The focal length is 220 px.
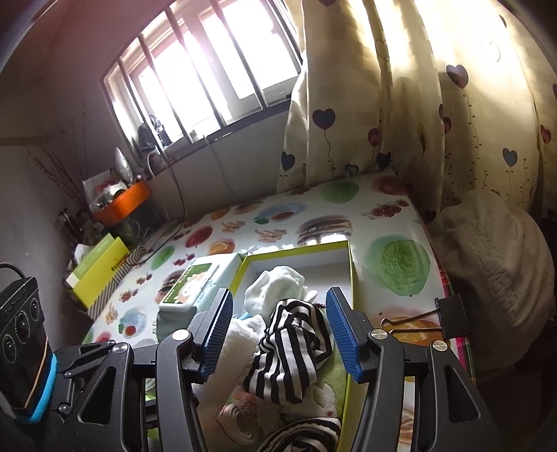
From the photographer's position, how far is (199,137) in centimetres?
61.2

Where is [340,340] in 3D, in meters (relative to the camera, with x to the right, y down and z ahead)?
(0.028, 0.052, 0.084)

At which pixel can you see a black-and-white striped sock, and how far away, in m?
[292, 346], 0.125 m

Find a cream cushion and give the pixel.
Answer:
(496, 272)

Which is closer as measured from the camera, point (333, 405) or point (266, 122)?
point (333, 405)

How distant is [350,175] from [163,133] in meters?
0.648

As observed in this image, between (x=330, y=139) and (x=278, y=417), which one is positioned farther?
(x=330, y=139)

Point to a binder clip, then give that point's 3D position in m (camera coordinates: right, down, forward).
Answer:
(450,318), at (0.172, 0.089, 0.148)

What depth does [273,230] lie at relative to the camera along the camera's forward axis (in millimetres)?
423

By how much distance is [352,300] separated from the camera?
0.189 m

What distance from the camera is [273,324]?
14.8cm

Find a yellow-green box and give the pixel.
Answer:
(348,258)

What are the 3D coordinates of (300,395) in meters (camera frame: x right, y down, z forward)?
(0.014, 0.106, 0.104)

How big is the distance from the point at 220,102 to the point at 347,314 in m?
0.687

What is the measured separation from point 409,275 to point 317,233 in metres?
0.177

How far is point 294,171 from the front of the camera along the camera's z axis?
52.8cm

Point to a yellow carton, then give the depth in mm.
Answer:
(100, 276), 515 mm

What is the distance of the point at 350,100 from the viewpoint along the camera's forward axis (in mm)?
351

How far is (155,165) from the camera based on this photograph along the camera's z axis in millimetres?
699

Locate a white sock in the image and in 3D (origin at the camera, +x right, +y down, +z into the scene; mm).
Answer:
[275,288], at (-3, 60, 203)

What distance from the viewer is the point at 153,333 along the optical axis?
0.965ft

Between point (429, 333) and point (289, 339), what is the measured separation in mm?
142
